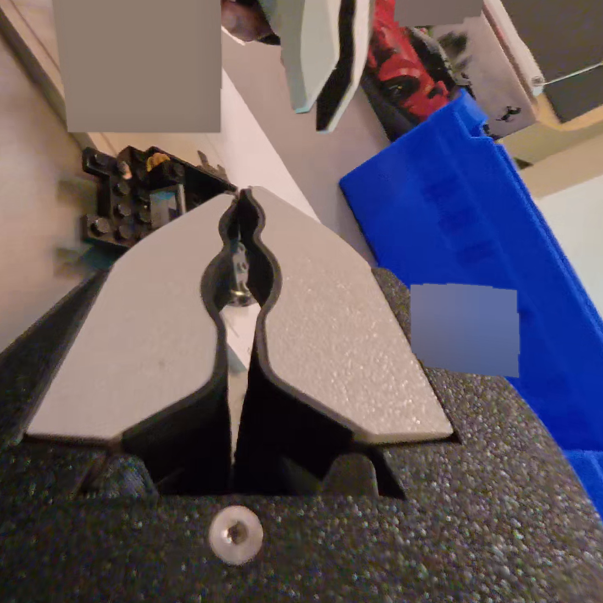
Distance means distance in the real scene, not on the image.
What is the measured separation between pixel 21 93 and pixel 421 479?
15.0cm

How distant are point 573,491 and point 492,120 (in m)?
0.507

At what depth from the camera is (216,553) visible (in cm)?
5.4

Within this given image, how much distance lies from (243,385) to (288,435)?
98 millimetres

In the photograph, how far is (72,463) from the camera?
6.2 cm

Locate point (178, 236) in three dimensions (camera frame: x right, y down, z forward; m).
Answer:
(-0.030, -0.016, 0.102)

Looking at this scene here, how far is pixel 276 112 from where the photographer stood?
0.282 meters

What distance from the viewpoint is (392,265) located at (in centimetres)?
33.8

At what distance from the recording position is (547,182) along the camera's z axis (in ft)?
14.412

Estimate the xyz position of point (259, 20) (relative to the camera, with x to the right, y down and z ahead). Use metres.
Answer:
(-0.019, -0.125, 0.178)

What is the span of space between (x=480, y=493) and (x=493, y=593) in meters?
0.013

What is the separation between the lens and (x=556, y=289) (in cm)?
29.0

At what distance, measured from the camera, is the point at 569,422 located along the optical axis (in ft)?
1.038

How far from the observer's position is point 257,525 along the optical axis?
0.056 meters

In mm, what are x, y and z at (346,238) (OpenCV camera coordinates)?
(28, -47, 308)

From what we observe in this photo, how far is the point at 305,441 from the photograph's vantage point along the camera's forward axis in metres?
0.074
